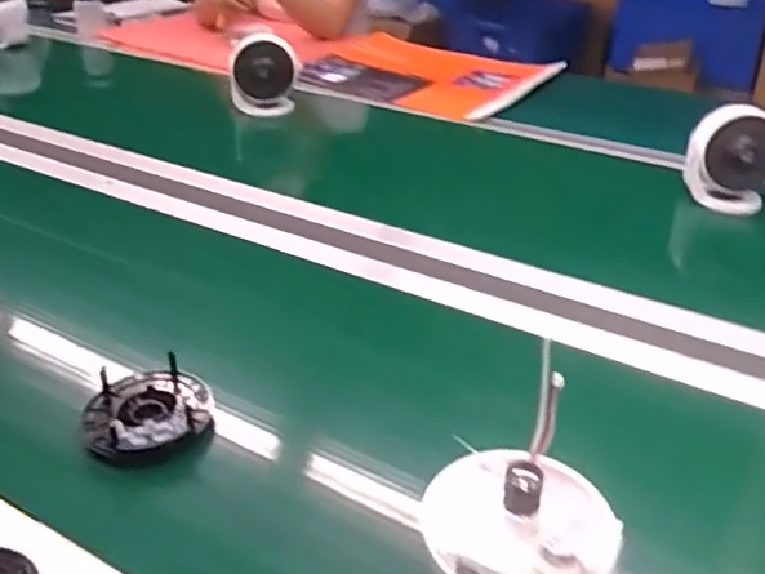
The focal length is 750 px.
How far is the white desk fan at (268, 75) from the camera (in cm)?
132.8
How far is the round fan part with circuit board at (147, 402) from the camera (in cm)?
63.6
